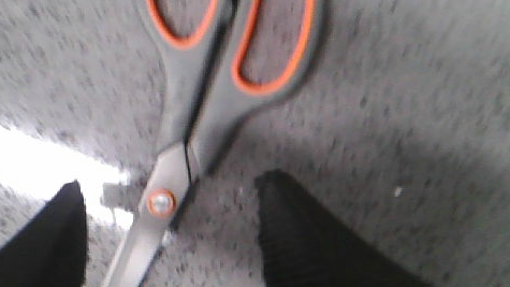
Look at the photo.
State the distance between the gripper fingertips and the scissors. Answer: It measures 95 mm.
